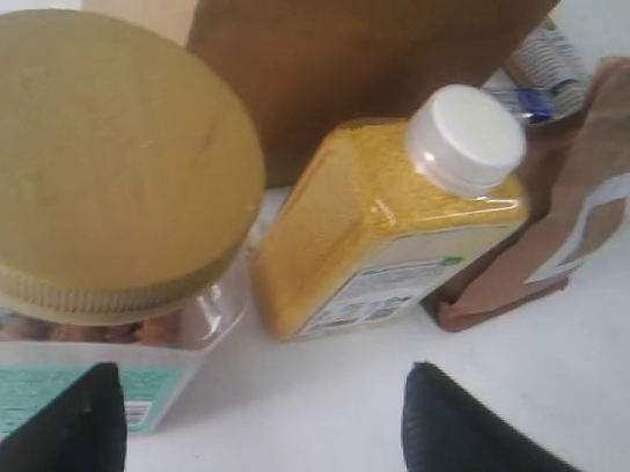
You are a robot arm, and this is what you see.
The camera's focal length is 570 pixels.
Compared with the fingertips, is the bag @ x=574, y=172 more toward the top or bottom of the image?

The bag @ x=574, y=172 is nearer the top of the image than the fingertips.

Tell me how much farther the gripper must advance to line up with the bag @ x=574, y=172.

I'd say 14.9 cm.

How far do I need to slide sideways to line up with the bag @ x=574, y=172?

Close to 13.8 cm to the right.

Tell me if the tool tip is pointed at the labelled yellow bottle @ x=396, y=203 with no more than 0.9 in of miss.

no

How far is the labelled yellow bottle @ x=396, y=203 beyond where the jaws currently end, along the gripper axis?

Still 10.3 cm.

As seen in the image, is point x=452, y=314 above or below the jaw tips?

Point x=452, y=314 appears above the jaw tips in the image.

